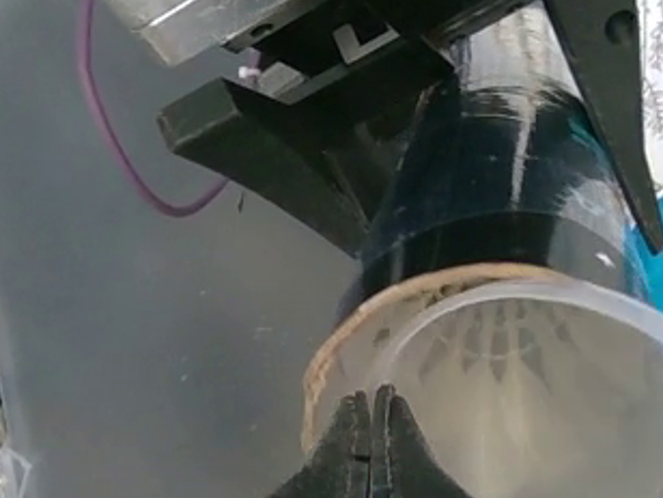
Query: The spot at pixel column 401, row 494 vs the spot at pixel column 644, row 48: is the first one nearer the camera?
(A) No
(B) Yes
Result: B
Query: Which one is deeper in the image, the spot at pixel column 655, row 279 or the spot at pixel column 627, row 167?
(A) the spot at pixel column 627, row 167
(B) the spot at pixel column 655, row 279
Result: B
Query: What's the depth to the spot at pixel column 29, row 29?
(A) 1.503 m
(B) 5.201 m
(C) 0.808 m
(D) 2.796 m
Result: C
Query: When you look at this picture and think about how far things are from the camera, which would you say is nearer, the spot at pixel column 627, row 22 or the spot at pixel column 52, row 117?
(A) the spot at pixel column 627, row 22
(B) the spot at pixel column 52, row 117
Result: A
